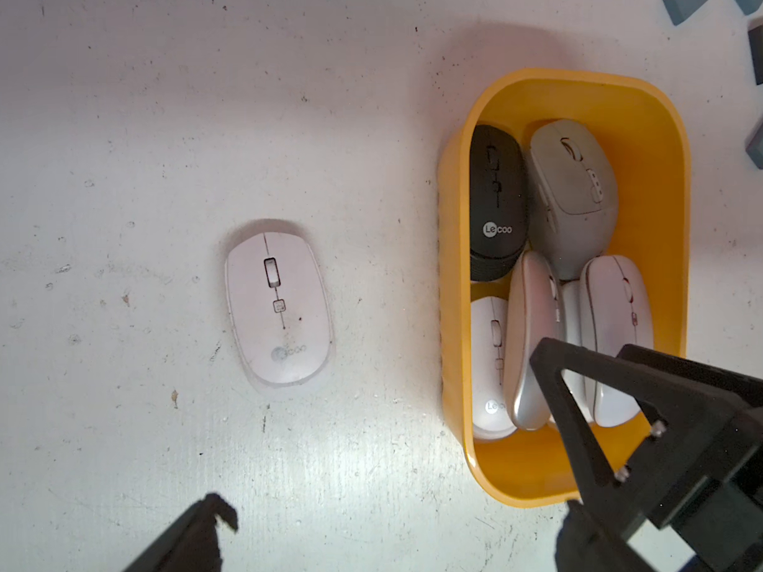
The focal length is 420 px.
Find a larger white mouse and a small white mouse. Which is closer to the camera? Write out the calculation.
Larger white mouse: at (615, 305), depth: about 28.3 cm
Small white mouse: at (271, 272), depth: about 24.9 cm
Compare the depths: 24.9 < 28.3
Closer to the camera: small white mouse
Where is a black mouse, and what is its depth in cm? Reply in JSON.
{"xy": [495, 152], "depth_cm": 28.0}
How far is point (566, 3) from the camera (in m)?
0.31
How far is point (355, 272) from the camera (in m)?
0.28
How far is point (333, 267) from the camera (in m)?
0.28
